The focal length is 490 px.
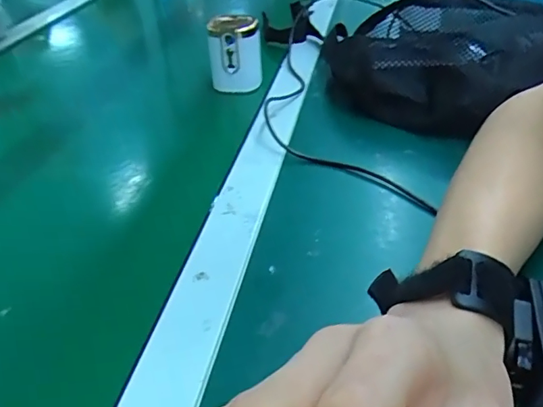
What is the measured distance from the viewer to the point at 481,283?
0.735ft

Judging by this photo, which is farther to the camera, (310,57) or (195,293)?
(310,57)

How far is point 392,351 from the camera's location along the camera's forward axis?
0.144 m

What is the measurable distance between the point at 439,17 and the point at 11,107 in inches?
19.90

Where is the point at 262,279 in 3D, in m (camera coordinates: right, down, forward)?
(-0.006, 0.051, 0.331)

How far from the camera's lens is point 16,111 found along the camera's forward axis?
60.7 cm

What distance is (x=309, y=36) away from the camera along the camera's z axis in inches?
26.32

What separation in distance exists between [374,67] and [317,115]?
0.258 ft

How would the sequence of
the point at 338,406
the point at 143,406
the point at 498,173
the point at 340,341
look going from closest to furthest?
the point at 338,406 → the point at 340,341 → the point at 143,406 → the point at 498,173

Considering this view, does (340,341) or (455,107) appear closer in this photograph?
(340,341)

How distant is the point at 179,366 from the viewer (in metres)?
0.270

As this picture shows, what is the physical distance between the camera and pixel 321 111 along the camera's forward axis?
530 mm

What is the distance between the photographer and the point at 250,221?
1.211 ft

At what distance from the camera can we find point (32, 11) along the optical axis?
0.997m

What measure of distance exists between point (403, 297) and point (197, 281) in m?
0.138

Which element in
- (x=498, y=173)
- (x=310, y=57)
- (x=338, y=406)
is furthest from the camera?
(x=310, y=57)

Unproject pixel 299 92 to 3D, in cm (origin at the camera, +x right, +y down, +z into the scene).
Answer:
(3.1, -12.2, 53.8)

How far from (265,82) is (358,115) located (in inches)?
5.18

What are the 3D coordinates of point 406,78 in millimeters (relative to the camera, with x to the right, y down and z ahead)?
(129, -120, 466)

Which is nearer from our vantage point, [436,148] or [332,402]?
[332,402]

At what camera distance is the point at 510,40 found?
449 millimetres

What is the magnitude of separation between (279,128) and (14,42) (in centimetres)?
46.5

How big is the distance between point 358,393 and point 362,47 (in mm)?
466
